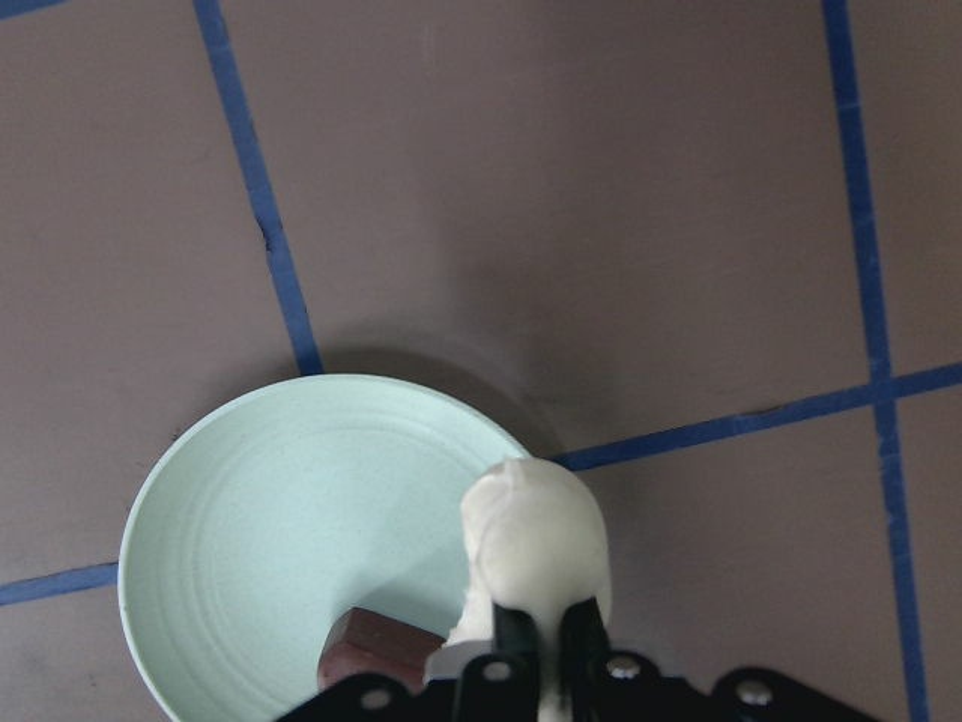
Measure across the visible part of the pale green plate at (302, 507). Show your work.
Real span ≈ 18.5 cm
Edge pixels: (123, 623), (507, 434)
Span in the image = sqrt((507 - 123)^2 + (623 - 434)^2) = 428 px
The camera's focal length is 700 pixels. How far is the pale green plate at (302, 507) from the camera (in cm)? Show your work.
Depth = focal length * real span / span in the image = 700 * 18.5 / 428 = 30.3 cm
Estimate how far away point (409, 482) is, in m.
0.312
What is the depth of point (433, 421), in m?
0.299
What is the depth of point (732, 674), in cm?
11.2
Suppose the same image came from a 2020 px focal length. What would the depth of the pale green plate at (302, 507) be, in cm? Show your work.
Depth = focal length * real span / span in the image = 2020 * 18.5 / 428 = 87.3 cm
